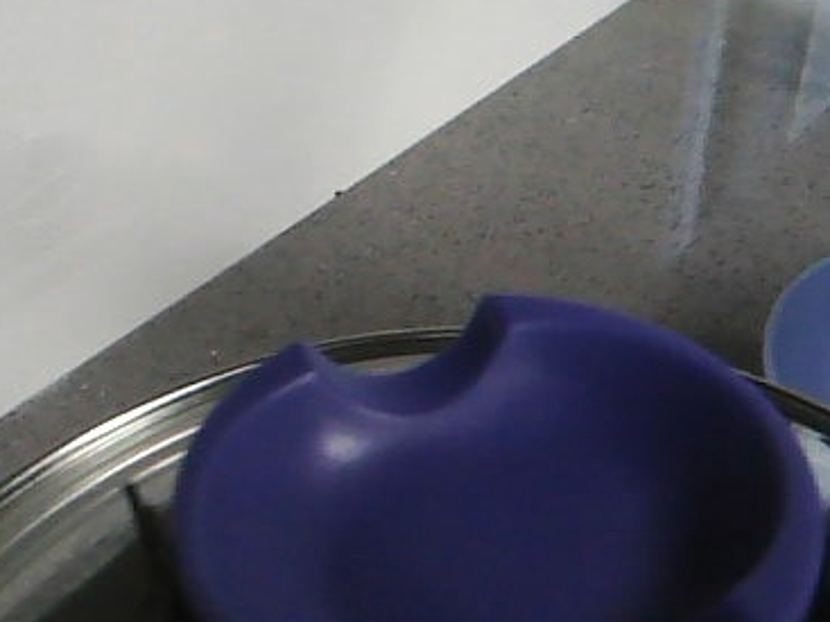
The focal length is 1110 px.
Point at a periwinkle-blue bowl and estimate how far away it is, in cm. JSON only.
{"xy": [519, 553], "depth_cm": 10.4}
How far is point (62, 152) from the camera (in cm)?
38.5
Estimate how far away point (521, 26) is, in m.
0.605
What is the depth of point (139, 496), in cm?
10.5
